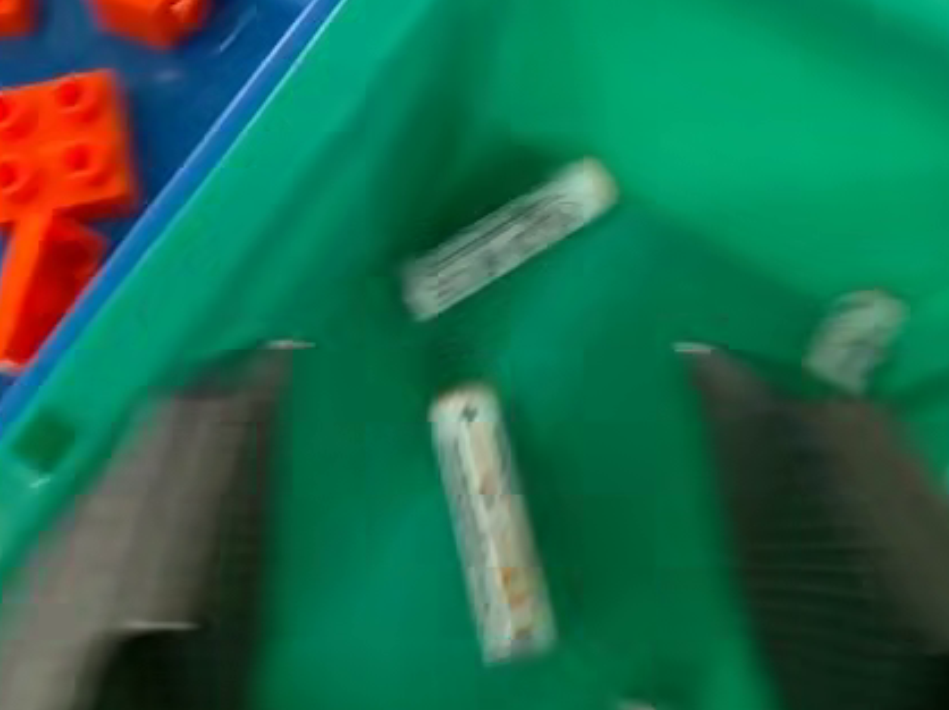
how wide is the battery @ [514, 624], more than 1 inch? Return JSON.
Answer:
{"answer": false}
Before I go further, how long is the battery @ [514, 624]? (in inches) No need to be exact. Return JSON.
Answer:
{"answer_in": 2}
